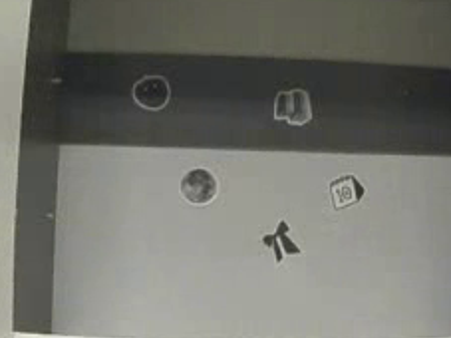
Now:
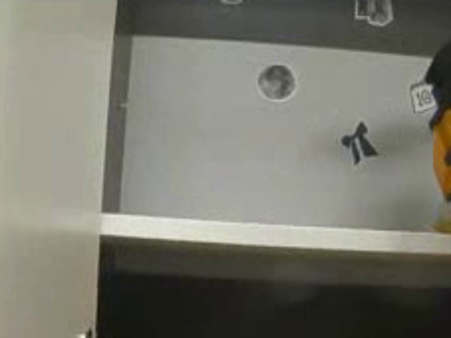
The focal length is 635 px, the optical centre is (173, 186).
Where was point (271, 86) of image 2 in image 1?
[193, 190]
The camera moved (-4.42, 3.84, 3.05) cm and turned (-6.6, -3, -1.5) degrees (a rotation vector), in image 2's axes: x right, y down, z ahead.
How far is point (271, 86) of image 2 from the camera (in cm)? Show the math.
Same point in image 1: (193, 190)
Lens distortion: too large to triangulate
Depth: about 63.3 cm
